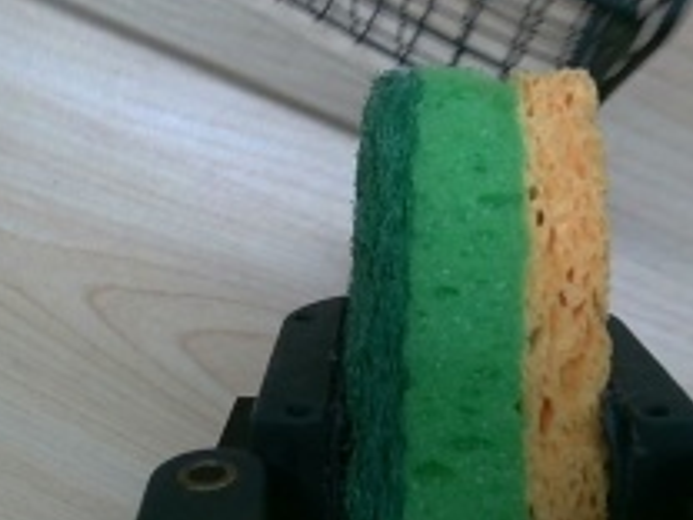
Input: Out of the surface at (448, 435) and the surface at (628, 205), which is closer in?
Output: Looks like the surface at (448, 435).
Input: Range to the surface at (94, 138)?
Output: 20.5 cm.
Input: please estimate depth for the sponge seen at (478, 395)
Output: Somewhere near 7.1 cm.
